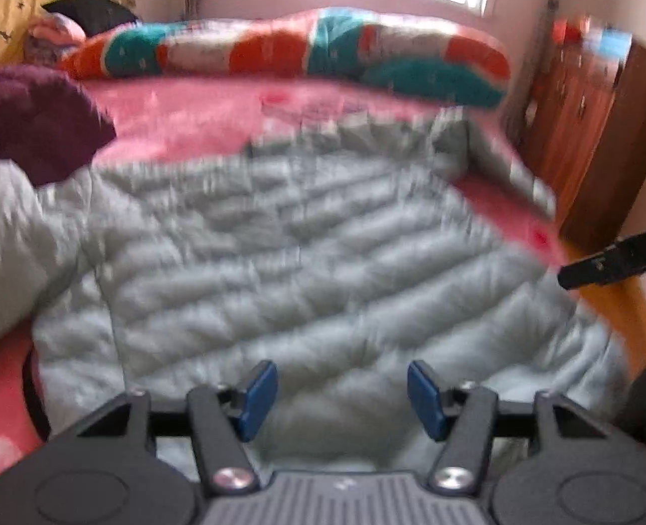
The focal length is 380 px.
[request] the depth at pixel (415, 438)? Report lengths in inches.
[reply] Approximately 7.0 inches.
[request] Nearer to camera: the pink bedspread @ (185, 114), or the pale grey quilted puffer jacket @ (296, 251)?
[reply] The pale grey quilted puffer jacket is closer.
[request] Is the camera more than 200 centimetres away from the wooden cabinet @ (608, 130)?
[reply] No
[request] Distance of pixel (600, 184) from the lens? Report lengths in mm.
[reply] I'd estimate 1136 millimetres.
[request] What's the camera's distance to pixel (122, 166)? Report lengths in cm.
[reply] 34.9 centimetres, roughly.
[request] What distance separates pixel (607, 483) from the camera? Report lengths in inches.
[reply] Looks like 1.7 inches.
